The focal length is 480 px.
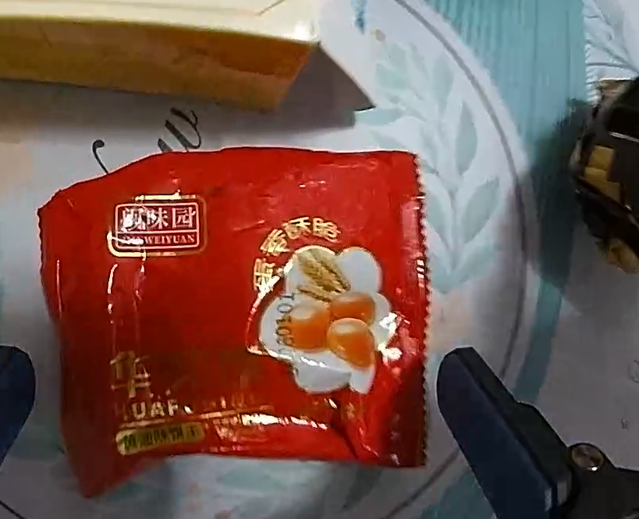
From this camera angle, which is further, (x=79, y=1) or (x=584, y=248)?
(x=584, y=248)

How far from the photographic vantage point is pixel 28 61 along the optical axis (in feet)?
0.29

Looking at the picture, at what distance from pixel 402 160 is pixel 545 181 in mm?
57

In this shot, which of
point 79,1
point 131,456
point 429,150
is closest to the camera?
point 79,1

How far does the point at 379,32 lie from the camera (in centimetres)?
13.1

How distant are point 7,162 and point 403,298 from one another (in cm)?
10.6

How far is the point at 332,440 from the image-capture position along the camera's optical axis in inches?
4.29

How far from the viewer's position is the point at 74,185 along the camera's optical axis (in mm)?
99

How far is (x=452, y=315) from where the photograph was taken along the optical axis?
0.429ft

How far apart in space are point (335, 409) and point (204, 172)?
62mm

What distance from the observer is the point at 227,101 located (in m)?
0.11

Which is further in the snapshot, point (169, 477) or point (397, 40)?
point (397, 40)

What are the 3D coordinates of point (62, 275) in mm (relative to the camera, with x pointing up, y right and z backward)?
(-5, -57, -97)

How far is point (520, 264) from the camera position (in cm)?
13.8

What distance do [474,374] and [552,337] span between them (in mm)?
55

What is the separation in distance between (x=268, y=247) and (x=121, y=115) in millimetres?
51

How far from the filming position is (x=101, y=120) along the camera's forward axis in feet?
0.36

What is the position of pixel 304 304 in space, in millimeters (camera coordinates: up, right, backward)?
(-10, -3, -107)

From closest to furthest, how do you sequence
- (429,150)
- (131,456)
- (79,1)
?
(79,1), (131,456), (429,150)

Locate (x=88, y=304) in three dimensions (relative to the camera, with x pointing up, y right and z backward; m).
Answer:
(-0.011, -0.050, -0.096)

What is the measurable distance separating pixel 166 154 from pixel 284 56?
0.121ft

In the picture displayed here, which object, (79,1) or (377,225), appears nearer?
(79,1)

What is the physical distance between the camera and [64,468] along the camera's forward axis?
0.10 meters
